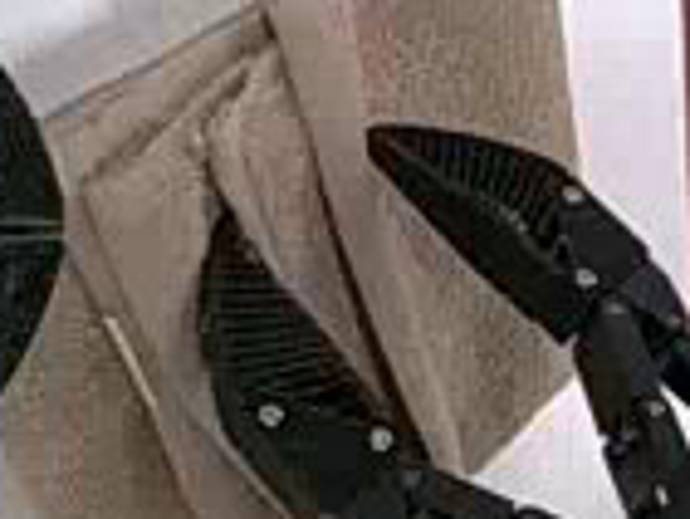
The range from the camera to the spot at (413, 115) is 30.6 cm.
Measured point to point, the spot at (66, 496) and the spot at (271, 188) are 9.0 cm apart.
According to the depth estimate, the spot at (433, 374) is 31.3 cm from the camera.
